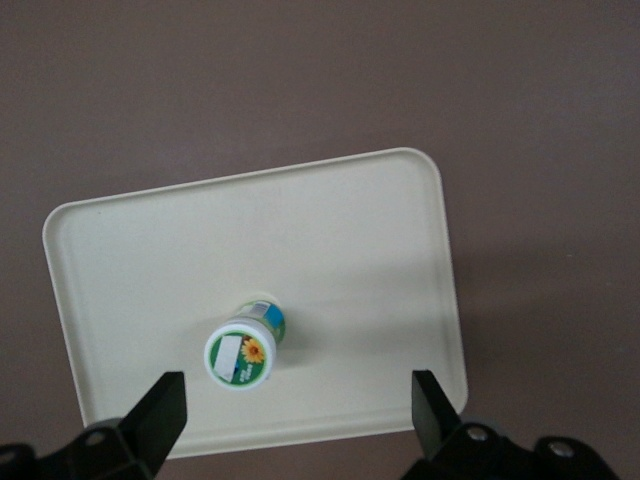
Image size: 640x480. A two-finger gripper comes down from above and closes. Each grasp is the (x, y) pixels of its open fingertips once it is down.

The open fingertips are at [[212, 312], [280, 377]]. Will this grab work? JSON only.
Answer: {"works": true}

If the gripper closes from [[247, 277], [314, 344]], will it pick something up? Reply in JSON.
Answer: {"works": false, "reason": "slips"}

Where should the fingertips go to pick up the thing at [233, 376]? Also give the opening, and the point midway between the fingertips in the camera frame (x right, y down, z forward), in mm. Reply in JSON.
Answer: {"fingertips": [[208, 319], [286, 370]], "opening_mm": 70, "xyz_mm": [-58, 79, 291]}

